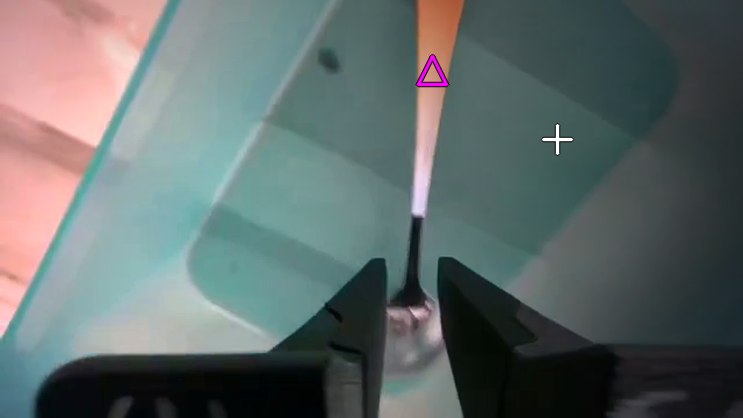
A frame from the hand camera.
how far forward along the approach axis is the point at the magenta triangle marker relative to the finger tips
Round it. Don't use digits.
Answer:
Three centimetres
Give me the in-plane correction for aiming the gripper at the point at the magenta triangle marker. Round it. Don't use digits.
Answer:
One centimetre right; six centimetres up
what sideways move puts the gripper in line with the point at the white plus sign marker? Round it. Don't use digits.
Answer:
Five centimetres right
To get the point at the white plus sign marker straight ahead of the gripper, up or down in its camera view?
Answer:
Up
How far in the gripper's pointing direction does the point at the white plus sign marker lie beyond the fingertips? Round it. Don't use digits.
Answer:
Three centimetres
